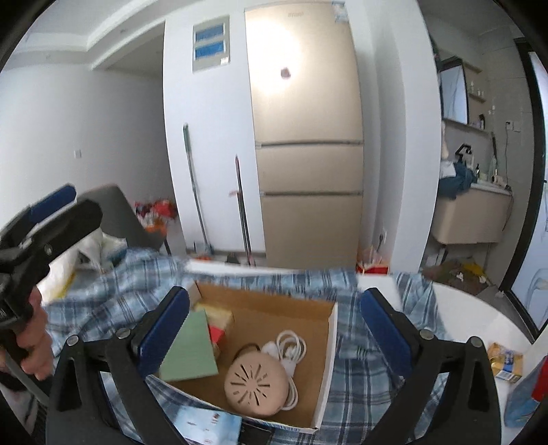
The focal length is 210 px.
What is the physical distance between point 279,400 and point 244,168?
5.043 ft

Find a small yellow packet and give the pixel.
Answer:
(507, 365)

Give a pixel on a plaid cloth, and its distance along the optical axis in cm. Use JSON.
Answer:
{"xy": [370, 373], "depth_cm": 20.1}

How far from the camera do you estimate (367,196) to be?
146.1cm

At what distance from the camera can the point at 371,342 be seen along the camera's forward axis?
9.42 inches

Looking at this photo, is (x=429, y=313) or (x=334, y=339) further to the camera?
(x=429, y=313)

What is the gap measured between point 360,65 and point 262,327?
1.64 metres

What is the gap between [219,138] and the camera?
147.1 cm

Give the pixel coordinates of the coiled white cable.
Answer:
(291, 344)

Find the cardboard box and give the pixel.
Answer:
(327,346)

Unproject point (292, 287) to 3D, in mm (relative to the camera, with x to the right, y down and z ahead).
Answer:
(35, 105, 371)

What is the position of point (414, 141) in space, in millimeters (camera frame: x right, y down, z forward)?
(744, -460, 852)

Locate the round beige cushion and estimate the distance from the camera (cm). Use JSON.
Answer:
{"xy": [255, 378], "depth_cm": 18.2}

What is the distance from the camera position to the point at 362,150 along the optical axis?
2.869 ft

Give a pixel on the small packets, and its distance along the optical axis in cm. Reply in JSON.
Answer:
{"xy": [219, 323], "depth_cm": 24.9}

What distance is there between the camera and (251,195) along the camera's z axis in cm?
162.1

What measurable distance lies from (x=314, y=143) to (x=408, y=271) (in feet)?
3.35

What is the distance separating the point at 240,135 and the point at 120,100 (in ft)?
7.46

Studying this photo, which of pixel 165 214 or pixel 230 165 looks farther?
pixel 165 214

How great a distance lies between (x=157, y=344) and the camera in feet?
0.22

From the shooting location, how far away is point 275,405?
0.15m

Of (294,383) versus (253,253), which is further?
(253,253)

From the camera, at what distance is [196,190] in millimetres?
1689
